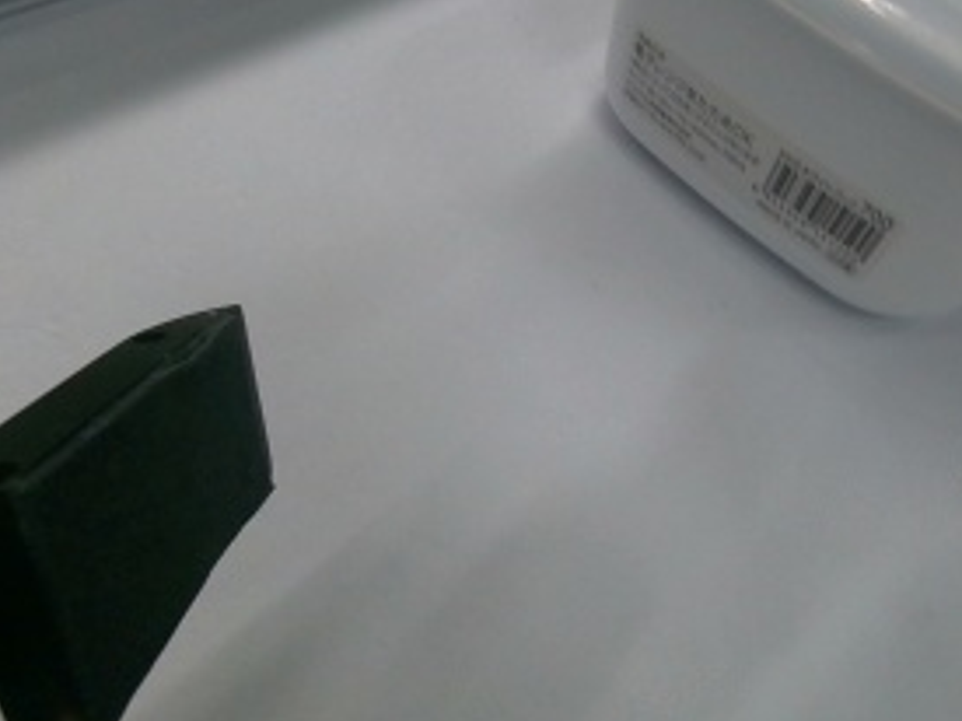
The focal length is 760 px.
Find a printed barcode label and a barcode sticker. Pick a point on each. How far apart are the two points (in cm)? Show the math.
Printed barcode label: at (841, 225), depth ≈ 15.0 cm
Barcode sticker: at (725, 138), depth ≈ 15.7 cm
Difference across the image ≈ 2.9 cm
Depth difference = 15.7 - 15.0 = 0.7 cm
Total distance = √(difference across the image² + depth difference²) = √(2.9² + 0.7²) = 3.0 cm
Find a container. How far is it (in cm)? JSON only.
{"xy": [893, 89], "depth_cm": 12.3}
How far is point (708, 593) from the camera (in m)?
0.13
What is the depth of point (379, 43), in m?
0.20
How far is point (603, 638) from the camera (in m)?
0.12
